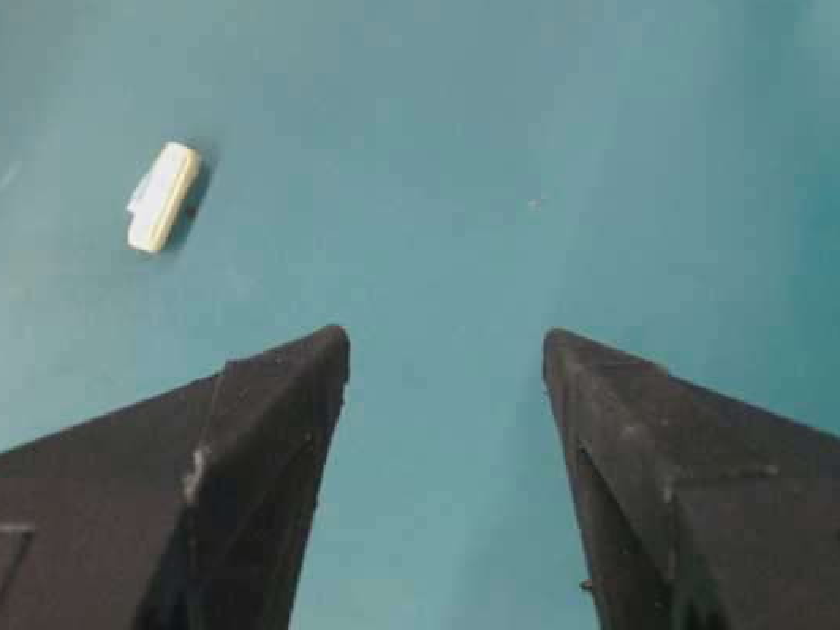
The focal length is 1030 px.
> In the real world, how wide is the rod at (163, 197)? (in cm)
Around 1.4 centimetres.
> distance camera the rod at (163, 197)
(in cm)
Around 21.9 centimetres.
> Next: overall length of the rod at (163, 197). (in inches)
Around 1.0 inches.
